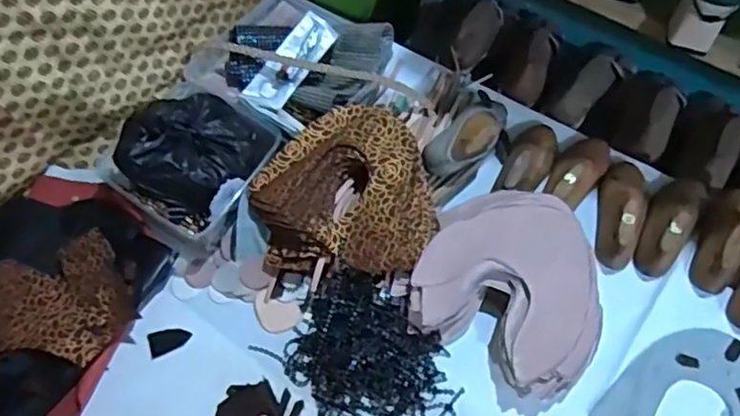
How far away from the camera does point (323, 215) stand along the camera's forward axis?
2.098ft

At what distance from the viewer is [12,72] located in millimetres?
614

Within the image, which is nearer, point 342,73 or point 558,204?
point 558,204

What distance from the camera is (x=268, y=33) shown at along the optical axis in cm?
77.2

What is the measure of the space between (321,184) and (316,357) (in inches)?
7.01

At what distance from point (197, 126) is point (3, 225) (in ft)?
0.87

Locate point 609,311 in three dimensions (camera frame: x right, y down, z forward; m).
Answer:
(0.253, 0.109, 0.662)

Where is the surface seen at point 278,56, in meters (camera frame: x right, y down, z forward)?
(-0.115, -0.191, 0.762)

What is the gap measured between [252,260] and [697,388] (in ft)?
1.54

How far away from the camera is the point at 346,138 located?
66.7 centimetres

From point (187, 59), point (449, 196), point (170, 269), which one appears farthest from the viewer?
point (187, 59)

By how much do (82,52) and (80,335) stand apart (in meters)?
0.31

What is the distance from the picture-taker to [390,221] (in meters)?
0.63

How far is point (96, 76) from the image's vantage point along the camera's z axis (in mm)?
705

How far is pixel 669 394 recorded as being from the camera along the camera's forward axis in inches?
24.45

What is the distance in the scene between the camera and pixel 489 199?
2.211 feet

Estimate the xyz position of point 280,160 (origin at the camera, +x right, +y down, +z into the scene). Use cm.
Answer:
(-9.7, -5.2, 66.1)

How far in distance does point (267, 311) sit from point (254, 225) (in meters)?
0.09

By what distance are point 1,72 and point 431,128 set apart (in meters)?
0.47

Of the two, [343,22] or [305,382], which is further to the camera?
[343,22]

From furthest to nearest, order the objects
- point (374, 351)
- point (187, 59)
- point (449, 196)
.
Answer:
1. point (187, 59)
2. point (449, 196)
3. point (374, 351)

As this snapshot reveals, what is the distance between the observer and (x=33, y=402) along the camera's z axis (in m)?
0.57
